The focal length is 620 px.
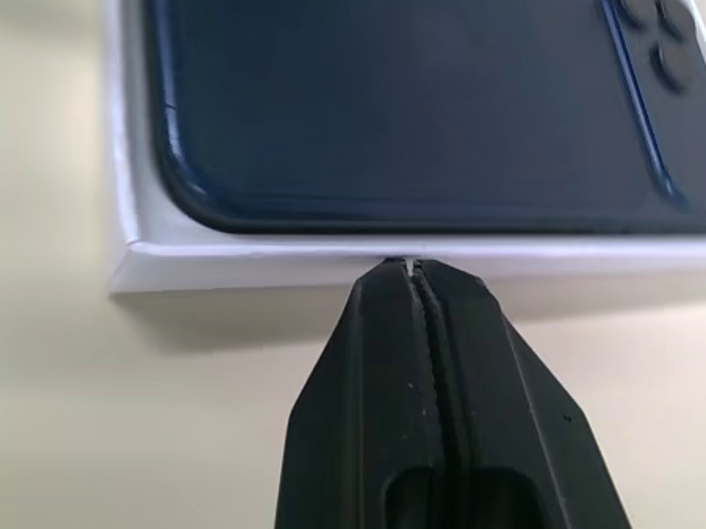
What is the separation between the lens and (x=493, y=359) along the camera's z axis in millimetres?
70

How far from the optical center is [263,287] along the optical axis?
0.106 metres

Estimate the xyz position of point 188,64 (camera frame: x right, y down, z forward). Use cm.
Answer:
(-2.6, -3.2, 9.7)

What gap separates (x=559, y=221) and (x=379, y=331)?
6.7 cm

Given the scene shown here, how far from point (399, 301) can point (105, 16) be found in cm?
7.7

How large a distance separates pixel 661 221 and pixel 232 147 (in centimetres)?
10.3

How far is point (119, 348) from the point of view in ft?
0.319

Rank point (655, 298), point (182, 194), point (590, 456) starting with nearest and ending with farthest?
1. point (590, 456)
2. point (182, 194)
3. point (655, 298)

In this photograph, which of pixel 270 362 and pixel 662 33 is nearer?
pixel 270 362

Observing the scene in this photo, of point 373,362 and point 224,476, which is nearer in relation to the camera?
point 373,362

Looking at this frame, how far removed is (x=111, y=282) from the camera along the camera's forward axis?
0.098m

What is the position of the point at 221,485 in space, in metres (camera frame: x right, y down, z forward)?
(-0.021, 0.035, 0.097)

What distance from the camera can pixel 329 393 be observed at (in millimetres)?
67

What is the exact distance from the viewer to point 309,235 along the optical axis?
0.100 meters

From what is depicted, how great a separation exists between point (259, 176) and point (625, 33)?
0.115 metres

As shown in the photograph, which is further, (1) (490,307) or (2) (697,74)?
(2) (697,74)

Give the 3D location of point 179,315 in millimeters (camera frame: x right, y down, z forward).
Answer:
(-29, 8, 102)

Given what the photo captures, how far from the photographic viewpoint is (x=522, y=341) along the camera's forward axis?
0.075 metres

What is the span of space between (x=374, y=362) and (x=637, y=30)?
0.459 feet

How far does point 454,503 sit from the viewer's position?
6.1cm

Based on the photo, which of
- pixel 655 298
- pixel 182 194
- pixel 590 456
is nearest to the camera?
pixel 590 456

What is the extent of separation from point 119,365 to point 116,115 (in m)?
0.040

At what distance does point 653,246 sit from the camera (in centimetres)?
14.4
